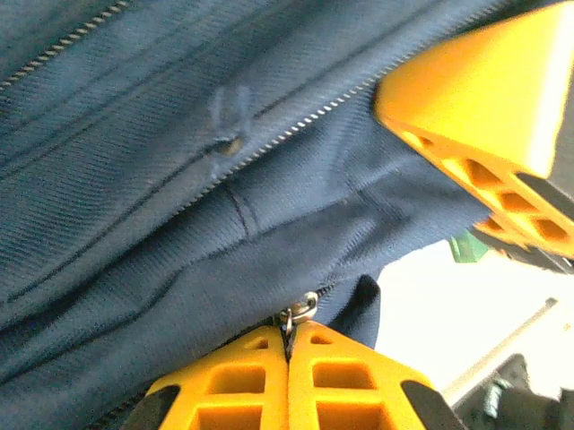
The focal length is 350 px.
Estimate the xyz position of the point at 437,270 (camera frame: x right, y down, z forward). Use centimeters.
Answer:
(17.6, 6.6, 39.9)

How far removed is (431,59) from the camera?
0.081m

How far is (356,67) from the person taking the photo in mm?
68

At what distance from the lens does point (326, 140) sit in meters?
0.082

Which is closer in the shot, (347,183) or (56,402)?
(56,402)

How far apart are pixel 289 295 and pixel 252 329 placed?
14mm

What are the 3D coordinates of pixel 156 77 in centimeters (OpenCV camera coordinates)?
(-2.6, -2.8, 7.2)

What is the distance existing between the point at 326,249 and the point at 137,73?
0.057 meters

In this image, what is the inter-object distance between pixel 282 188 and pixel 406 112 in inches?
1.38

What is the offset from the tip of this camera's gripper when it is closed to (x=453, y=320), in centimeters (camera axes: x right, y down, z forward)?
(20.0, 9.3, 31.6)

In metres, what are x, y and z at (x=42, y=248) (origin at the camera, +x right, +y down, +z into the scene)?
(-0.046, 0.007, 0.067)

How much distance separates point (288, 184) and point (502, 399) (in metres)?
0.494

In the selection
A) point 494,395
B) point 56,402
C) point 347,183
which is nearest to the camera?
point 56,402

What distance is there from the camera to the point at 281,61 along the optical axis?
2.69 inches

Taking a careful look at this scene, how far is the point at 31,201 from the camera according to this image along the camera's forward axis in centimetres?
6.8

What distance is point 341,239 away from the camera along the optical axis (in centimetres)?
8.6

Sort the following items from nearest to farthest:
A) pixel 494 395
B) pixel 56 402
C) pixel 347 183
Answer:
1. pixel 56 402
2. pixel 347 183
3. pixel 494 395

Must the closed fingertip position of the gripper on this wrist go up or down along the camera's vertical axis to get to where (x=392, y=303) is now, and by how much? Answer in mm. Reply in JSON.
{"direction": "down", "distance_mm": 57}

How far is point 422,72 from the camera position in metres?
0.081

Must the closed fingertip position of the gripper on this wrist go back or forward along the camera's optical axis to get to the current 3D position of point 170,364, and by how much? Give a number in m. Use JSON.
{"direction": "back", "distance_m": 0.023}

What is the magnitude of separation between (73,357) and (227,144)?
0.052m

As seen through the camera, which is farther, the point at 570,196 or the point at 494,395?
the point at 494,395

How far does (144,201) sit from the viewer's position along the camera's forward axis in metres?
0.069

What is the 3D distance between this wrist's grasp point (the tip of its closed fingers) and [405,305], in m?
0.303

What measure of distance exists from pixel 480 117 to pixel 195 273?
2.70 inches

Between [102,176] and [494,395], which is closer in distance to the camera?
[102,176]

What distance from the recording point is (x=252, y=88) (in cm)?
6.8
